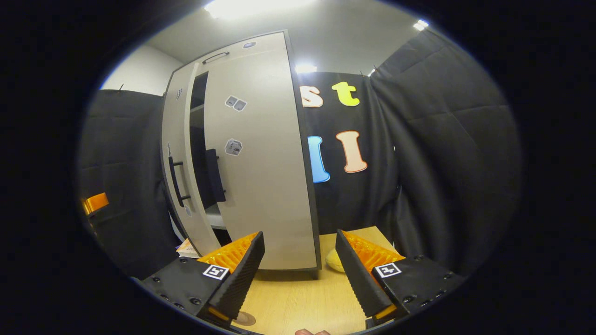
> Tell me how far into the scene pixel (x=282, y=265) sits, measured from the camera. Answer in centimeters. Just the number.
39.8
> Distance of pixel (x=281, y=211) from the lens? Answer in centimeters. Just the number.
35.9
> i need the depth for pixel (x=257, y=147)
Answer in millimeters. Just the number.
327
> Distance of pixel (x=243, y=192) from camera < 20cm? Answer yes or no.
no
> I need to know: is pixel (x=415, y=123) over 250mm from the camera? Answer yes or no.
yes
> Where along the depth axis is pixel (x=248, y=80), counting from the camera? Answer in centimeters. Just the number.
29.7
